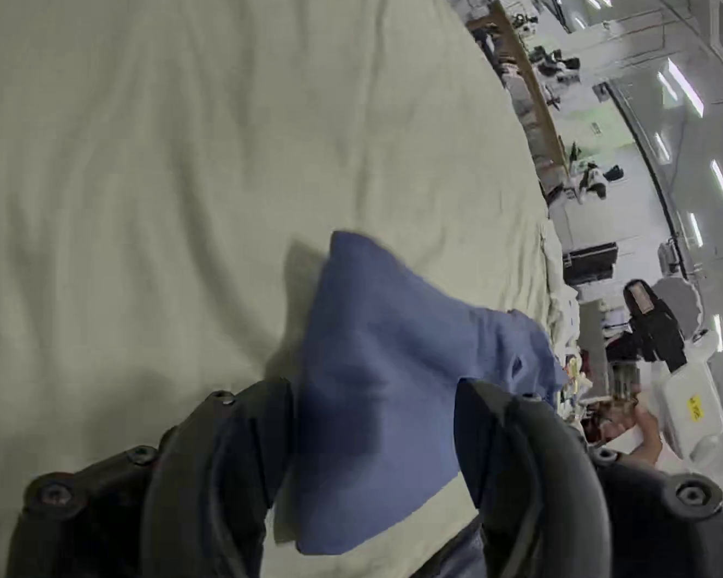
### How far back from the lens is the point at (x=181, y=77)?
approximately 93 millimetres

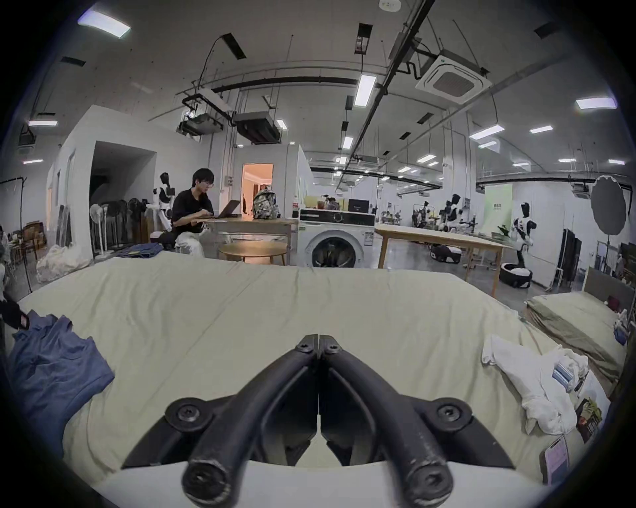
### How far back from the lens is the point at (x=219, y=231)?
approximately 1683 millimetres

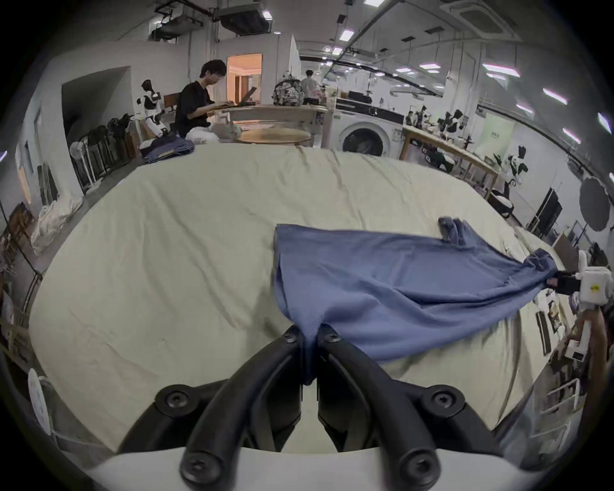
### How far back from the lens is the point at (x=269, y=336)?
approximately 229 millimetres

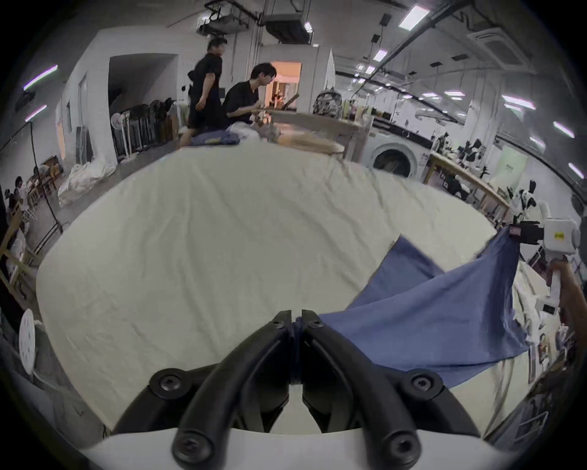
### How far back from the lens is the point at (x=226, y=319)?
approximately 211 millimetres

